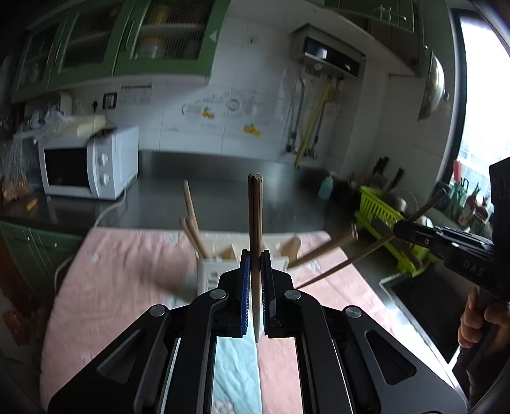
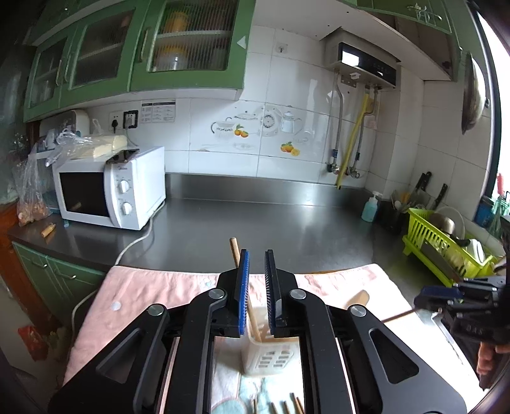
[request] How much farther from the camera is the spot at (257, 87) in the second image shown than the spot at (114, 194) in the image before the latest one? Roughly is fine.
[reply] 18 centimeters
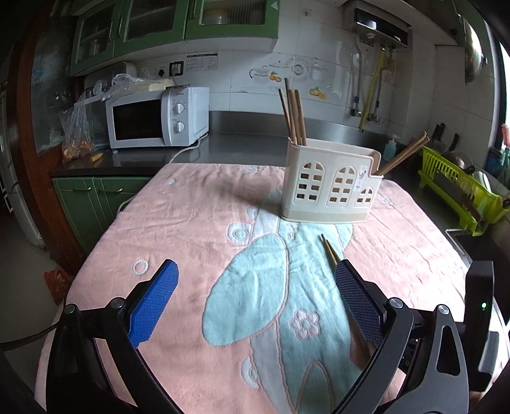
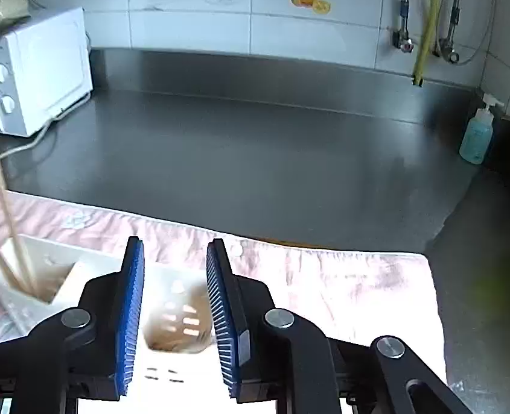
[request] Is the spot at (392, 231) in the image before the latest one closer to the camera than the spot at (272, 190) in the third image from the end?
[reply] yep
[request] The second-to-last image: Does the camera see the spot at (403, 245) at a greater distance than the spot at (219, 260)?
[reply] yep
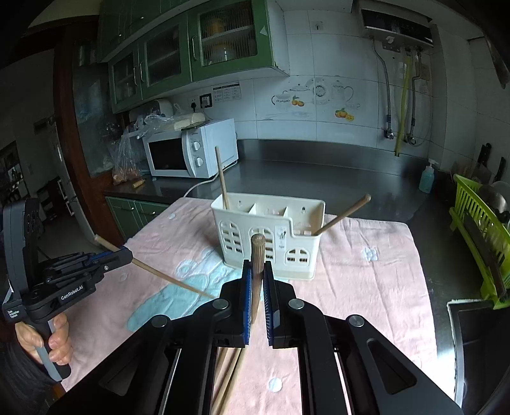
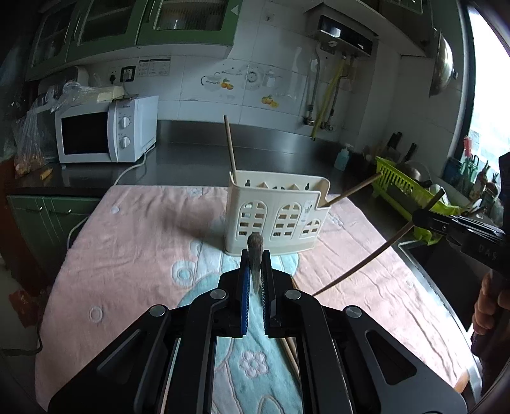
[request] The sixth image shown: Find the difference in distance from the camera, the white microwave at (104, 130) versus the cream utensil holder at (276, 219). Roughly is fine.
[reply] 19 centimeters
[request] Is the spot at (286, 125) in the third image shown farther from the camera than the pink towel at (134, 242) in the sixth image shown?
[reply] yep
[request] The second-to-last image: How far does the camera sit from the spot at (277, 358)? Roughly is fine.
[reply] 24 centimeters
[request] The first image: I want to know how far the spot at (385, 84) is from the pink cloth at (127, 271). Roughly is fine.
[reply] 150 centimeters
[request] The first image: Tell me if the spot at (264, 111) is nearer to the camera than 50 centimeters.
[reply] nope
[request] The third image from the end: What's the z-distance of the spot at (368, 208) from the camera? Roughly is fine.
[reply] 63 centimeters
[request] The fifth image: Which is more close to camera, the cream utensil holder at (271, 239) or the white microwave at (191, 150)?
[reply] the cream utensil holder
